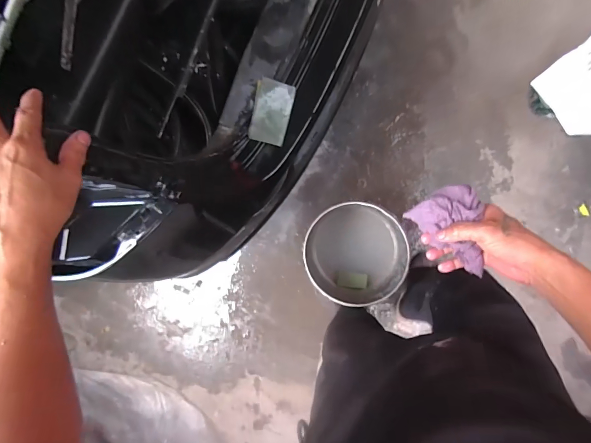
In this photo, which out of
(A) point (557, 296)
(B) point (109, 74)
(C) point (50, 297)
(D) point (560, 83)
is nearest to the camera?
(C) point (50, 297)

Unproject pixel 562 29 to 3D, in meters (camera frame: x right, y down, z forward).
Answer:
(0.895, -0.644, 1.122)

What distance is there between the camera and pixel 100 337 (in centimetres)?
143.5

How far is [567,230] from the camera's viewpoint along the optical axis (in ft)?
3.769

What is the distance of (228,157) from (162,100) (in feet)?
0.959

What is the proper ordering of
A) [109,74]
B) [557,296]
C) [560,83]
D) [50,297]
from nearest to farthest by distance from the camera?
[50,297] → [557,296] → [109,74] → [560,83]

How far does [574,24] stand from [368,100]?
0.698 meters

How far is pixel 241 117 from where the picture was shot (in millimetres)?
662

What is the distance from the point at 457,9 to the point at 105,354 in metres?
1.972

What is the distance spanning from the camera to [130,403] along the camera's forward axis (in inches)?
55.39

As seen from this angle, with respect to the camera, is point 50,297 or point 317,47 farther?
point 317,47

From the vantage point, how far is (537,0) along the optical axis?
1.142 metres

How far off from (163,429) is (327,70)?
4.736ft

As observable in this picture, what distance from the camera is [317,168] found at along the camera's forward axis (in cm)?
130.7

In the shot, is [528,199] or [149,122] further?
[528,199]

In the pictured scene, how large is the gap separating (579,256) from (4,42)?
1.684 m

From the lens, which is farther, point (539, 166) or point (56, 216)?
point (539, 166)

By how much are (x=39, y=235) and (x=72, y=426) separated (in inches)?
6.86

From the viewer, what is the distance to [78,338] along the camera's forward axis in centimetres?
143.5

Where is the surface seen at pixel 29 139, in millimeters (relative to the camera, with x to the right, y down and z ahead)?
(-264, -81, 333)

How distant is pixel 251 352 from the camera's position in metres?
1.351

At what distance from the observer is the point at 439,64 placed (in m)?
1.296

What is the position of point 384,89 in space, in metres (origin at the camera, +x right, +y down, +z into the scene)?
(0.342, -0.508, 1.292)
